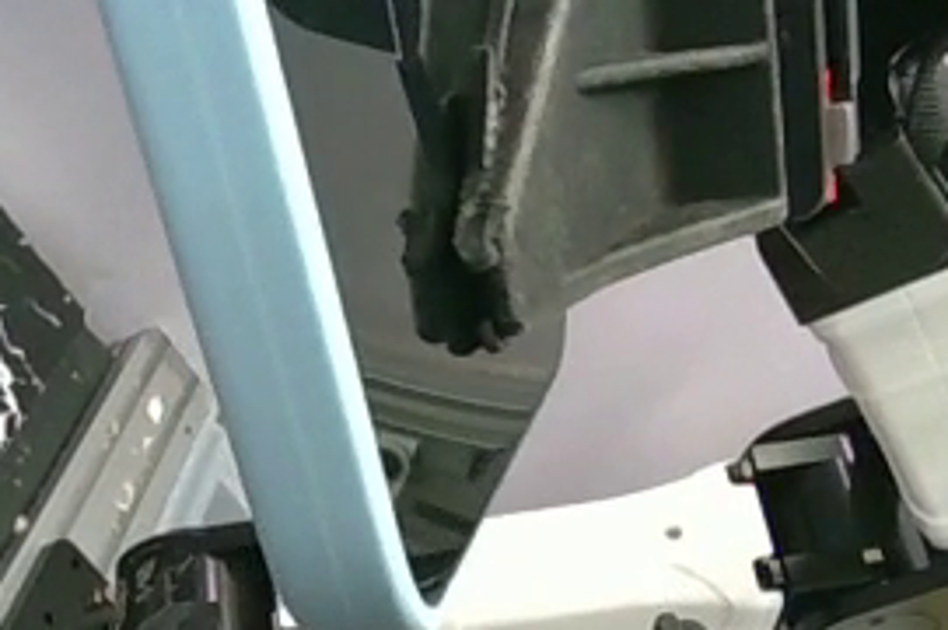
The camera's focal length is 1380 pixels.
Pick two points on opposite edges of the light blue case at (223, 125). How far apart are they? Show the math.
True size ~ 1.1 cm
Edge pixels: (145, 146), (287, 108)
Size in pixels = sqrt((287 - 145)**2 + (146 - 108)**2) = 147 px
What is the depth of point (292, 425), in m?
0.11
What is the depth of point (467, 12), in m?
0.16
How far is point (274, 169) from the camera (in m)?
0.10
